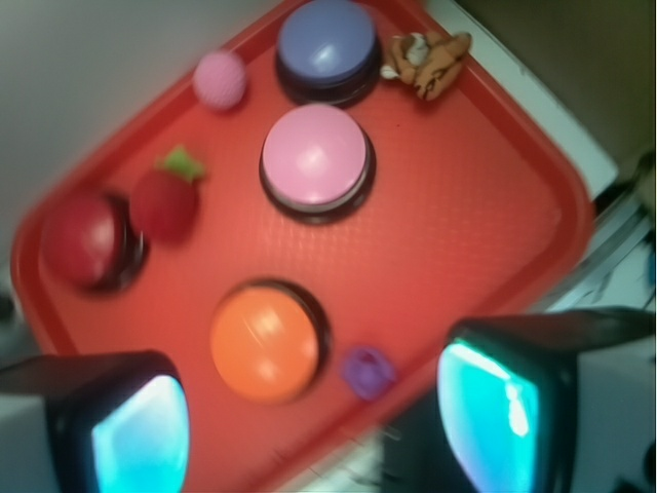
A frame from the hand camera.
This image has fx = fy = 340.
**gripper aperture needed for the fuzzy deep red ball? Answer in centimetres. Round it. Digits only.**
5

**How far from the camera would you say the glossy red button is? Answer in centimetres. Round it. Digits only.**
25

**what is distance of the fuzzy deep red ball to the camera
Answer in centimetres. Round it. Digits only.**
24

